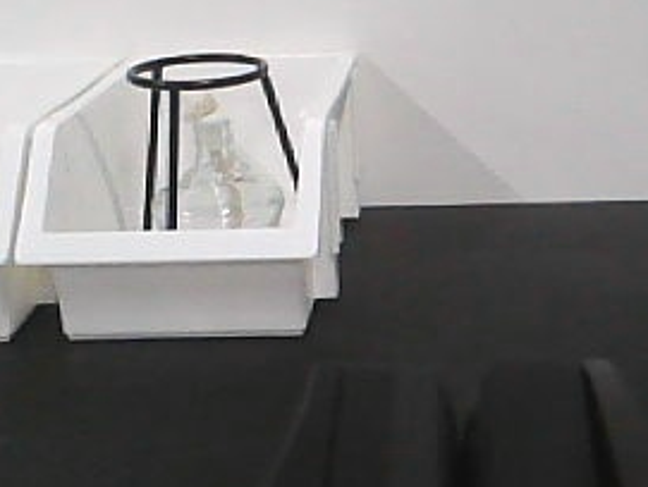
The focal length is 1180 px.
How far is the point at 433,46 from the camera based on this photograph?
0.799 meters

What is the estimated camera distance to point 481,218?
31.68 inches

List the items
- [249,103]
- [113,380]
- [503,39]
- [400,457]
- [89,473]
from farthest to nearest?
[503,39] > [249,103] > [113,380] > [89,473] > [400,457]

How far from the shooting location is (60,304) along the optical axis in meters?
0.654

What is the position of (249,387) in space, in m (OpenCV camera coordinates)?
(-0.035, 0.070, 0.596)

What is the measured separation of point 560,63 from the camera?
794 millimetres

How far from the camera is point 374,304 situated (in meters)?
0.680

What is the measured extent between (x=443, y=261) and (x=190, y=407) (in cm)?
21.4

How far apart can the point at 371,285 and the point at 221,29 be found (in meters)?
0.225

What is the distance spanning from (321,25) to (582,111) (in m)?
0.190

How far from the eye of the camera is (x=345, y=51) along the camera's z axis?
0.808m

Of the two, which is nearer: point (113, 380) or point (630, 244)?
point (113, 380)

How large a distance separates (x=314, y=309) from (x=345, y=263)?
0.071 metres

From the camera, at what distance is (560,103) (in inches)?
31.65

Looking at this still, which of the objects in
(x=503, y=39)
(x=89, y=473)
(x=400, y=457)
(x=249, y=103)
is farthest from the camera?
(x=503, y=39)

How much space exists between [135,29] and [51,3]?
0.058 meters

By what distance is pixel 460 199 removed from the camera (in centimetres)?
83.5

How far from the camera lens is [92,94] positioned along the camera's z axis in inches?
28.41

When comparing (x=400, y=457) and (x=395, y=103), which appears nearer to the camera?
(x=400, y=457)

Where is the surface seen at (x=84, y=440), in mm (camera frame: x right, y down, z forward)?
(-106, 88, 563)

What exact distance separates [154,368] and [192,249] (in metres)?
0.064

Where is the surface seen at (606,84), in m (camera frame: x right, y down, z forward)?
(0.194, -0.109, 0.795)

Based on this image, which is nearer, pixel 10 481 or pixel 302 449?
pixel 302 449
